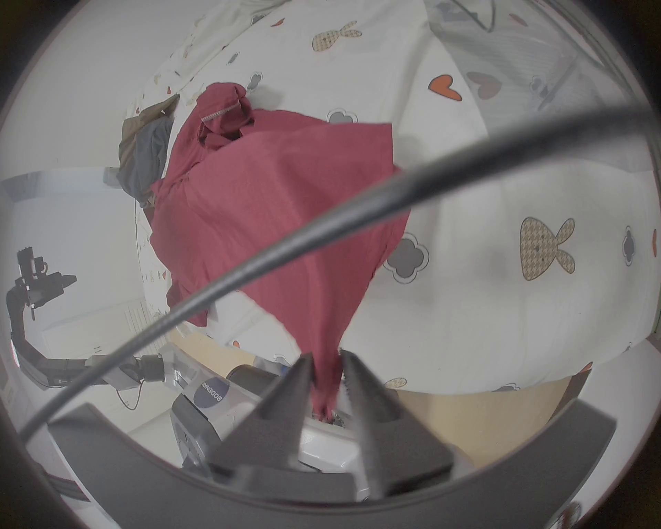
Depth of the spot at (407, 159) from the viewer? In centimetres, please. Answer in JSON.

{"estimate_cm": 15.4}

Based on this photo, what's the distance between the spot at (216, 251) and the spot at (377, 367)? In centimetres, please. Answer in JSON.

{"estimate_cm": 30.4}

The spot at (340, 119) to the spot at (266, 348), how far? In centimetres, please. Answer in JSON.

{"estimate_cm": 36.6}

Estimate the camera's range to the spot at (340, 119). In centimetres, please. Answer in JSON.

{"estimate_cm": 17.6}

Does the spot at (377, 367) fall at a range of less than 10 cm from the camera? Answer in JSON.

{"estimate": false}

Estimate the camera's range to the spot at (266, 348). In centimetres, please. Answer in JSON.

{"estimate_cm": 29.5}

